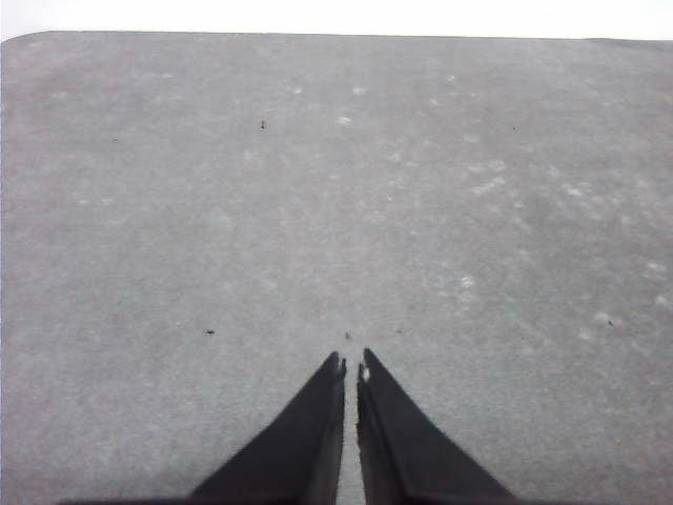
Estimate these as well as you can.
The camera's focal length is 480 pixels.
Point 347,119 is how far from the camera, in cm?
46.9
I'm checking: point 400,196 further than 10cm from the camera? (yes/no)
Yes
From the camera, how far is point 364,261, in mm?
308
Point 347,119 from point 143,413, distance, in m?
0.335
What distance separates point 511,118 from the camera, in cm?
48.1
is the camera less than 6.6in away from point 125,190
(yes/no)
No
